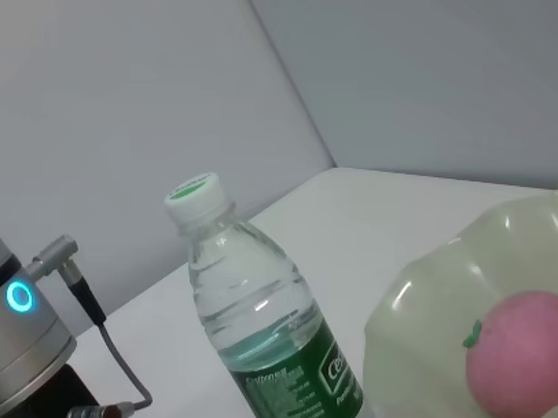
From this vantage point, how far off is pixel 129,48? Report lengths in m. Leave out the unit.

0.835

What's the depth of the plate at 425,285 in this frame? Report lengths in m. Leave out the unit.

0.511

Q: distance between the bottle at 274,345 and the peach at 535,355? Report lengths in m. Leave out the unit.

0.124

